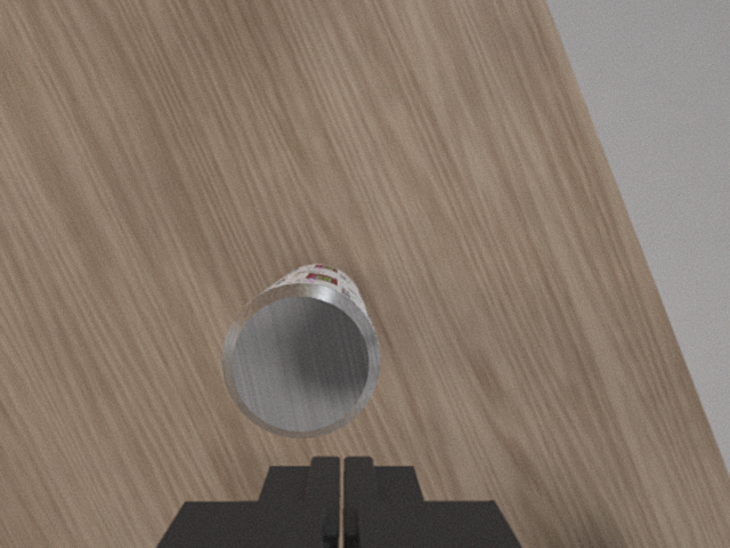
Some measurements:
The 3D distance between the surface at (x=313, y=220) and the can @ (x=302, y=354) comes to 14.2 cm.
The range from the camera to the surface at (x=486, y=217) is 30.4 cm.
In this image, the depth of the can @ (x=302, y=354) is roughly 16.9 cm.
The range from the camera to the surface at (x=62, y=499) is 30.2 cm.
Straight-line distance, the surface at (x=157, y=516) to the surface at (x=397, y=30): 31.7 cm.
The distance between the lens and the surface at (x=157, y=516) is 30.6 cm.
